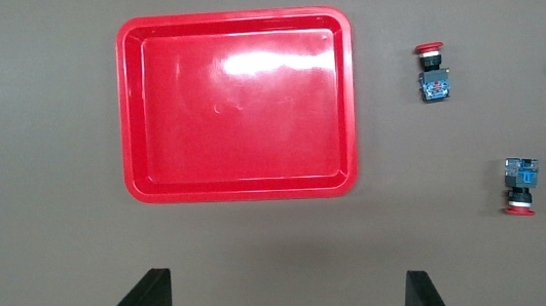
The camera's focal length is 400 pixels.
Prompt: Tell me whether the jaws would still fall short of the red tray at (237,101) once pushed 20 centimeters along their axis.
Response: Yes.

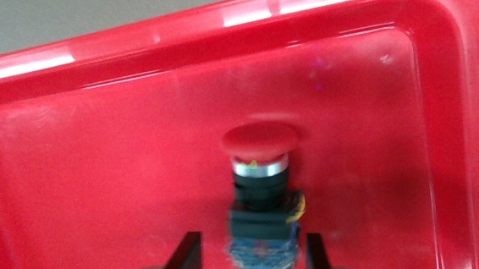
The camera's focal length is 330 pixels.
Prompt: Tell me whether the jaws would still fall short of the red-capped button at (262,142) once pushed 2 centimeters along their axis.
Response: No.

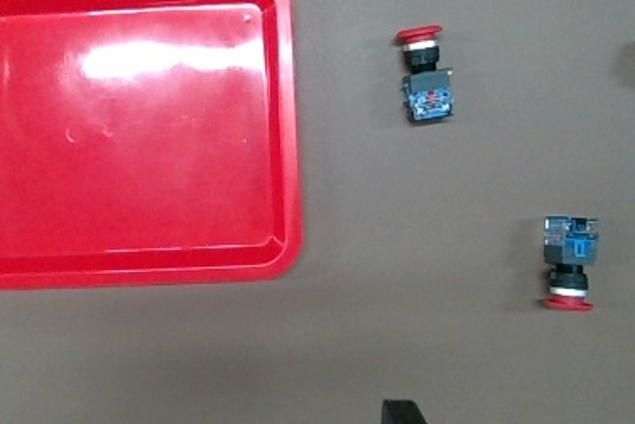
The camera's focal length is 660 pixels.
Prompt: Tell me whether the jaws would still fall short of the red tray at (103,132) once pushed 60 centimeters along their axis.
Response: No.

